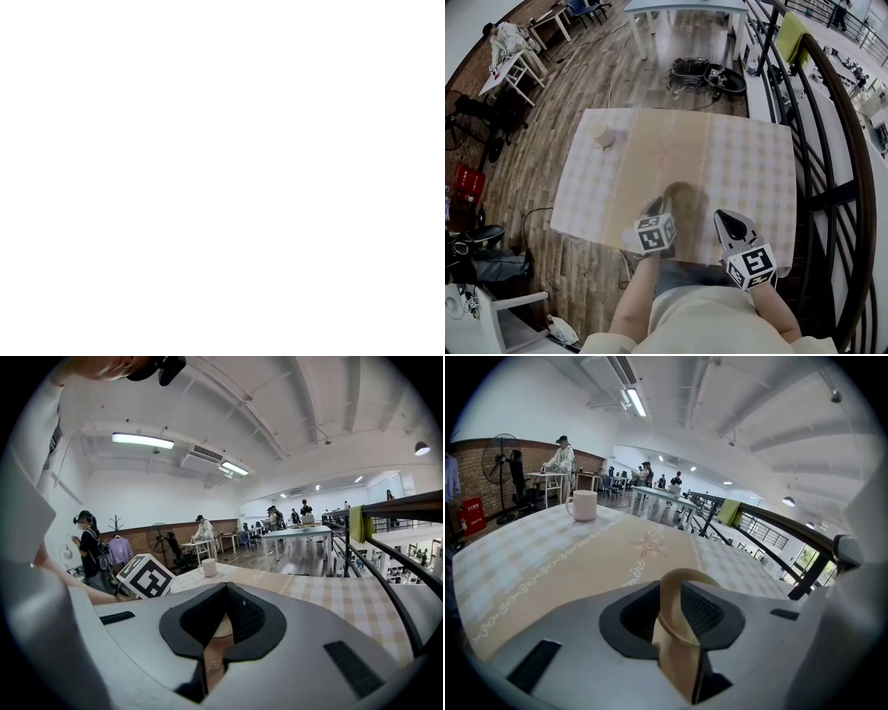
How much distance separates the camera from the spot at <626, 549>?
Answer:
25 cm
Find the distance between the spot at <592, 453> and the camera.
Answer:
251 cm
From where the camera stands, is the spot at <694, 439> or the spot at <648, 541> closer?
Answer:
The spot at <648, 541>
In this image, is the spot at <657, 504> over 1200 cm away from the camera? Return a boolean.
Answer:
False
